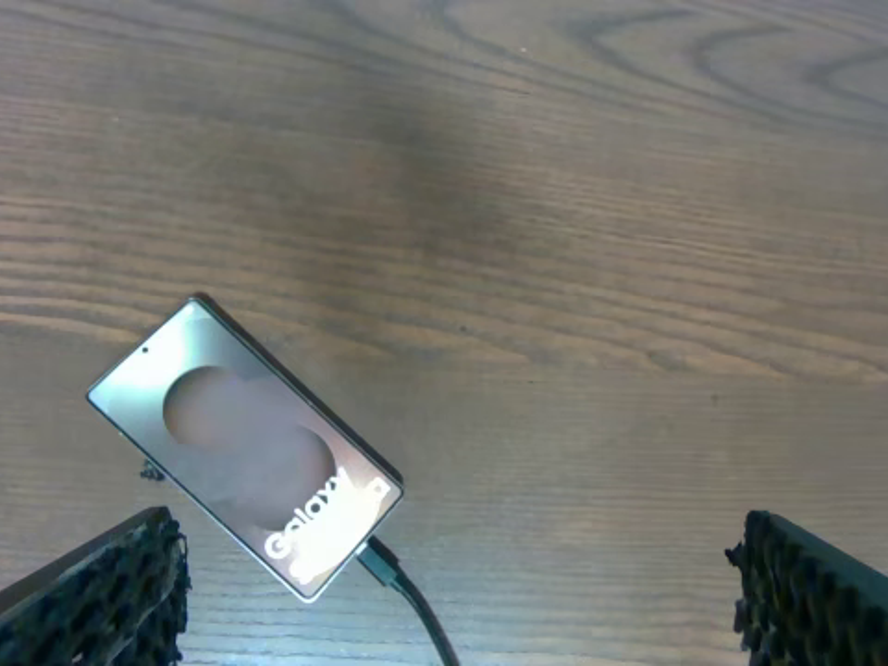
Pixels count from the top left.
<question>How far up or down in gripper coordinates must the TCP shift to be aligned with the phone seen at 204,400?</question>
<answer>down 0.106 metres</answer>
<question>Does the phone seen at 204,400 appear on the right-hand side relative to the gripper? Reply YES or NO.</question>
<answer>NO</answer>
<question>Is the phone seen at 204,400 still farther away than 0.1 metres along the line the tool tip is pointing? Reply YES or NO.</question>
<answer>YES</answer>
